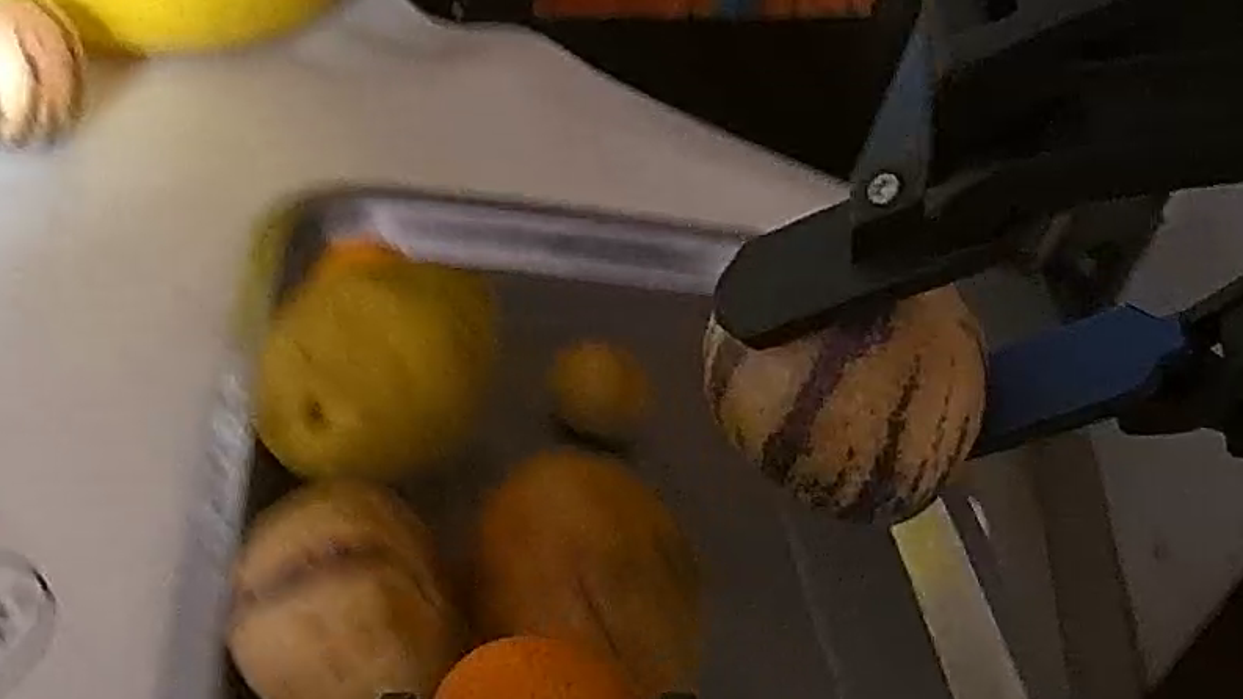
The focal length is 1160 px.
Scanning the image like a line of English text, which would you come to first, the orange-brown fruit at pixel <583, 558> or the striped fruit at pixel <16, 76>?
the striped fruit

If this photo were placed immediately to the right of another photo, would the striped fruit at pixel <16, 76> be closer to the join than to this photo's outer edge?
yes

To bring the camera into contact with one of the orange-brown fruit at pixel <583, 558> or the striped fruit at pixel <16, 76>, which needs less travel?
the orange-brown fruit

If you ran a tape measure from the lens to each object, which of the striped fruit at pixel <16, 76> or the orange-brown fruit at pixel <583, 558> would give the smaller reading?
the orange-brown fruit

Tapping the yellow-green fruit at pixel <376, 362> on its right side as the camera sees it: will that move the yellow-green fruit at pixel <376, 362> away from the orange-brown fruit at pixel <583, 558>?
yes

